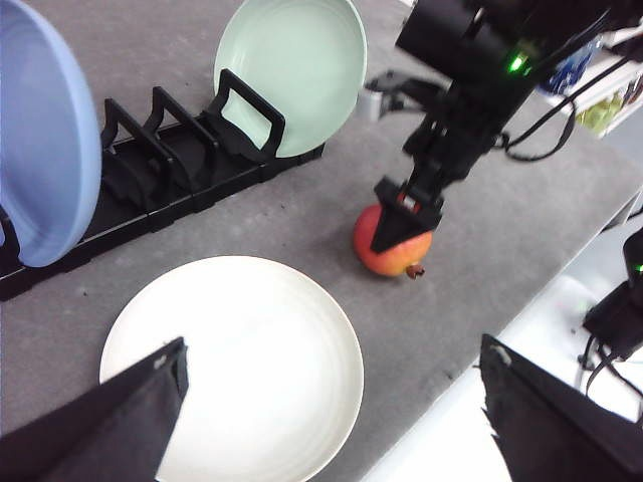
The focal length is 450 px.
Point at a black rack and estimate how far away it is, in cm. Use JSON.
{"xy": [166, 175], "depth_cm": 42.5}
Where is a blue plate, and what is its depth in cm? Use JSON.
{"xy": [50, 135], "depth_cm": 36.9}
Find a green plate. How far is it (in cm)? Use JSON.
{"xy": [297, 50], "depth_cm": 55.0}
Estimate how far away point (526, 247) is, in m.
0.590
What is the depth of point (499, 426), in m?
0.113
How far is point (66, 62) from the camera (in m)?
0.295
